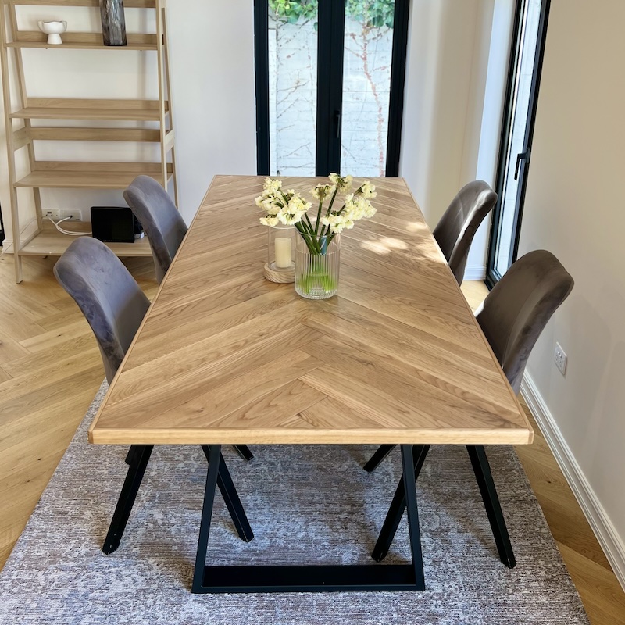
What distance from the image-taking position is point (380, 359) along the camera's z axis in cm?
182

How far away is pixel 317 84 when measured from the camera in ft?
15.3

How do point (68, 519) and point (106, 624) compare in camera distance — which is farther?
point (68, 519)

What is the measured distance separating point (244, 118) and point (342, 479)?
9.22ft

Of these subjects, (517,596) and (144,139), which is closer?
(517,596)

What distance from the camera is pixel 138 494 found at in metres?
2.45

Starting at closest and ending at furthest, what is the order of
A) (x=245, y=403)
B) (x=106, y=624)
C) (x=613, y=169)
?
(x=245, y=403), (x=106, y=624), (x=613, y=169)

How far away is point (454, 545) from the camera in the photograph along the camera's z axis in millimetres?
2225

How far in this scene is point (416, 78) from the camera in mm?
4527

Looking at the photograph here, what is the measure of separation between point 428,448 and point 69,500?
1.26 metres

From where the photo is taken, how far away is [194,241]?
2.71 metres

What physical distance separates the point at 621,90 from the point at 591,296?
2.30 ft

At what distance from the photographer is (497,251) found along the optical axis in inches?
170

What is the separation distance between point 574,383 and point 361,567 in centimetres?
111

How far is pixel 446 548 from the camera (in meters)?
2.21

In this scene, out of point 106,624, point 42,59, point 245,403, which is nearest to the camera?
point 245,403

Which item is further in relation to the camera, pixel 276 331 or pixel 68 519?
pixel 68 519

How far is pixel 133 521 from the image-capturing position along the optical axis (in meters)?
2.32

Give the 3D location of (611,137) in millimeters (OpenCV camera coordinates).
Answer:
(1006, -591, 2330)

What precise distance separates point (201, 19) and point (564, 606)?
12.5ft

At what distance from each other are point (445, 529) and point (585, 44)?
184 cm

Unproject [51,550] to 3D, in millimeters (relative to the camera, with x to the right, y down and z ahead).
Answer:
(-825, 753, 2191)

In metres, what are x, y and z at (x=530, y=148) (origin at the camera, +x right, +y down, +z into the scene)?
(1.12, -0.84, 3.55)
